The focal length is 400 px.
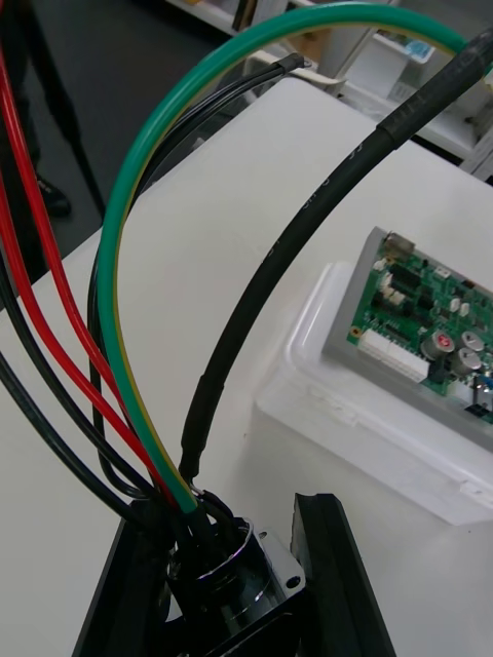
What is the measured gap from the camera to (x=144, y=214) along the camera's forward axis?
1.660 feet

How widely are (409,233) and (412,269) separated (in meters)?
0.325

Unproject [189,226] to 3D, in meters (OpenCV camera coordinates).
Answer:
(-0.068, -0.128, 0.514)

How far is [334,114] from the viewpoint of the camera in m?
0.813

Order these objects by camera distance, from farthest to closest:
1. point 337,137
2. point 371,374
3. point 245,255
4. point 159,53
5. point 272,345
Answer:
point 159,53, point 337,137, point 245,255, point 272,345, point 371,374

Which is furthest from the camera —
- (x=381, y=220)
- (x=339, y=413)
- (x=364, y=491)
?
(x=381, y=220)

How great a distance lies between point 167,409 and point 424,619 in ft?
0.919

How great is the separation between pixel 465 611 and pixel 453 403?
206 millimetres

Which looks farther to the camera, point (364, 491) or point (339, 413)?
point (364, 491)

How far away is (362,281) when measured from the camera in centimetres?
33.8

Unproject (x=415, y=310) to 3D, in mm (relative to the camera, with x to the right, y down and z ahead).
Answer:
(142, -14, 330)

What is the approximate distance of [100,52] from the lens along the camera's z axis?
2.163m

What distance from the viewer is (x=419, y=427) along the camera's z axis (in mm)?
311

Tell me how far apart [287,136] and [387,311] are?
19.99 inches

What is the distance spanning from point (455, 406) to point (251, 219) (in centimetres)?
36.8

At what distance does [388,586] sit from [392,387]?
18.4 centimetres

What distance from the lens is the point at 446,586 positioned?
0.350 meters

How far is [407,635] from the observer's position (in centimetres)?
32.0

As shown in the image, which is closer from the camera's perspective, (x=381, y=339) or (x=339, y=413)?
(x=381, y=339)

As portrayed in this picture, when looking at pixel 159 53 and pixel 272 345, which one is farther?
pixel 159 53

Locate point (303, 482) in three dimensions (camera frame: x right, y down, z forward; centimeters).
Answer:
(5.5, 14.3, 36.8)

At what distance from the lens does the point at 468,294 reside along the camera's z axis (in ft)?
1.173

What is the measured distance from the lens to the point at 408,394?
28.7 cm
